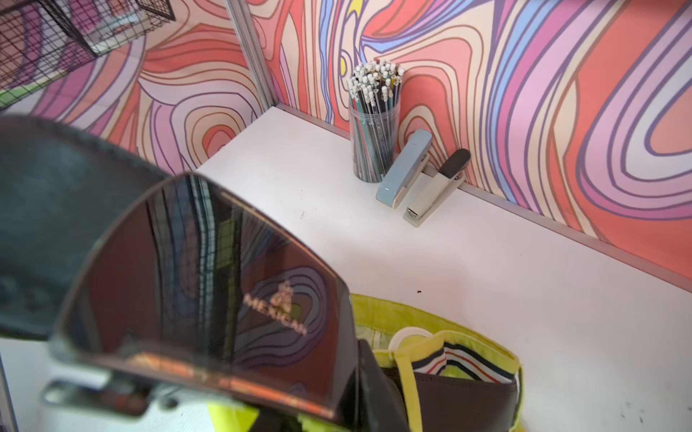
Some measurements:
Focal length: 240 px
- Seen in this image, does the gripper lie right or left of the grey stapler @ (436, 190)?
= left
- gripper right or left of the blue stapler @ (406, 168)?
= left
